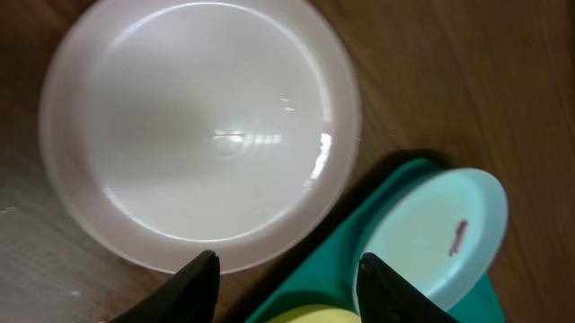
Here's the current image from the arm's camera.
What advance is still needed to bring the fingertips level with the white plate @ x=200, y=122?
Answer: 4.0 inches.
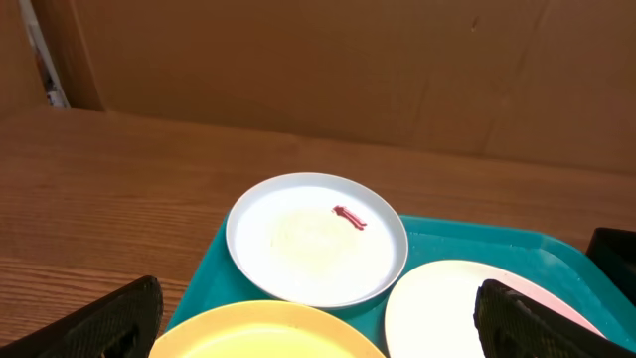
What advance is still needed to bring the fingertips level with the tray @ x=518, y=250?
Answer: 9.0 inches.
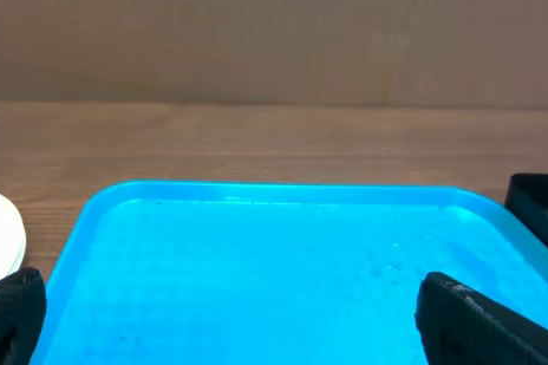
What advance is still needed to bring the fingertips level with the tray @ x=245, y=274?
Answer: 6.4 inches.
